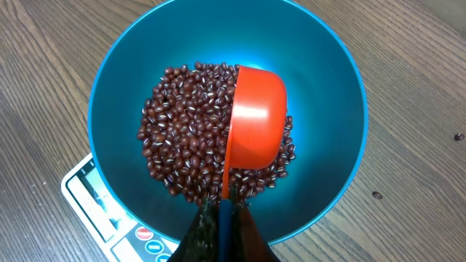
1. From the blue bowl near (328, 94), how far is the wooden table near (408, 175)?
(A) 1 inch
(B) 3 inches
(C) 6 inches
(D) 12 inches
(C)
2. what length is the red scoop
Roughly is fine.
2 inches
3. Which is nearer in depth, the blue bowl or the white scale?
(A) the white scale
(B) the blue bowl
(B)
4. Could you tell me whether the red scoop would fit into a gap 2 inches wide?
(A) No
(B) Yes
(B)
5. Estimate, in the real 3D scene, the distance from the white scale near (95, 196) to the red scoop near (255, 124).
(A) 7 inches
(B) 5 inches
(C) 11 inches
(A)
